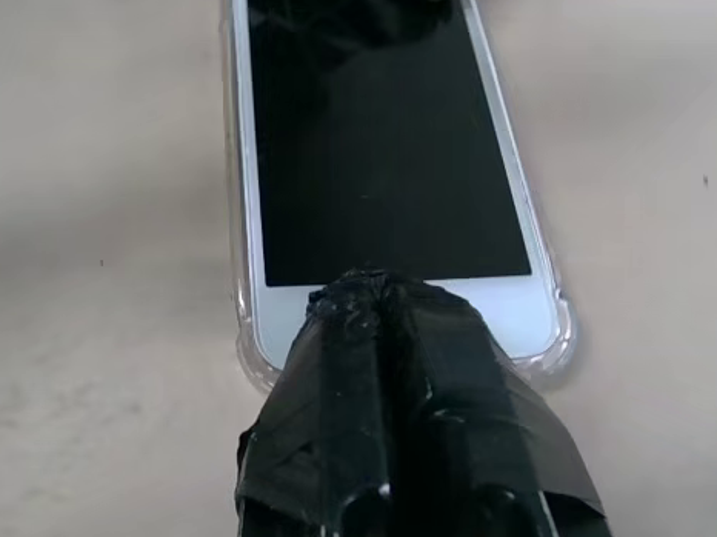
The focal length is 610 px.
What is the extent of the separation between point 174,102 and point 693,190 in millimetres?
109

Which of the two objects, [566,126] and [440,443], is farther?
[566,126]

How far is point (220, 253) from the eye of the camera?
11.5cm

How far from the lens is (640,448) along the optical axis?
10.9cm

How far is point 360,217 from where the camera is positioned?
0.389ft

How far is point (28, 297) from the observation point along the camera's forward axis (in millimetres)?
110

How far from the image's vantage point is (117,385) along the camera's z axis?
0.106 metres

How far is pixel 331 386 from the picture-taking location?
65 millimetres

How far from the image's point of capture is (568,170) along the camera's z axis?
0.129 metres

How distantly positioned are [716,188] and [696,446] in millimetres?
54

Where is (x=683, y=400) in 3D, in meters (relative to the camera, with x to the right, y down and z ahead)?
(0.058, 0.024, 0.113)

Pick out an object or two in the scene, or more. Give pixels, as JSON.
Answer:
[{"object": "clear plastic phone case", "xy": [557, 346]}]

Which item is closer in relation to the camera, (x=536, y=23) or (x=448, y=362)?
(x=448, y=362)

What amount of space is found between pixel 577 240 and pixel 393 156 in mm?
40

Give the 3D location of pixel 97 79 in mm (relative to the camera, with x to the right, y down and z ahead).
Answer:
(-57, -41, 127)

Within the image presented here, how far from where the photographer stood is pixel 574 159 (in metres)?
0.130

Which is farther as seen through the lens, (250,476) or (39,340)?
(39,340)

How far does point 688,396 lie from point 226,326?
0.084m
